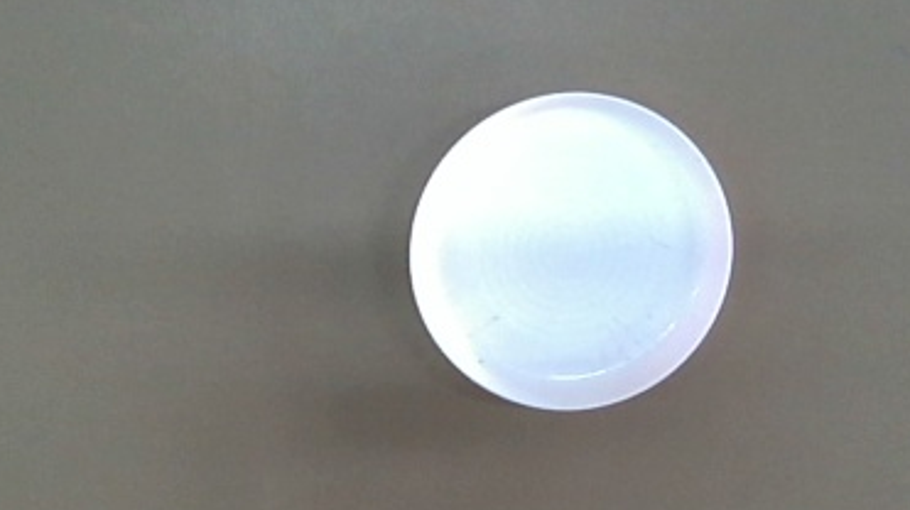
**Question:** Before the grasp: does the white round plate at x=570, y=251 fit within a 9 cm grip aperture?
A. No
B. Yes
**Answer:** A

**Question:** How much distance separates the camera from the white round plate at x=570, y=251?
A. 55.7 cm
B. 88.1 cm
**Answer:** A

